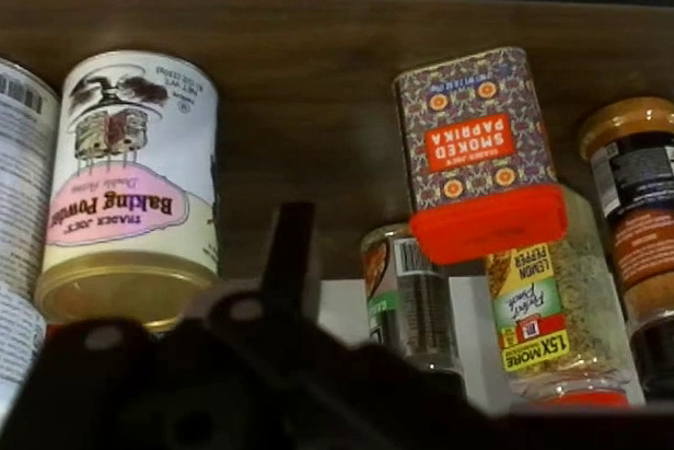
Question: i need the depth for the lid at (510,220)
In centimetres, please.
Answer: around 33.4 centimetres

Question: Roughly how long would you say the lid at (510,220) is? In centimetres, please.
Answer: around 6.3 centimetres

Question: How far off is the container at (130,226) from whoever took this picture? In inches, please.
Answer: around 11.8 inches

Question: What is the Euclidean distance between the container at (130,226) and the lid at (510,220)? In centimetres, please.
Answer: around 15.1 centimetres

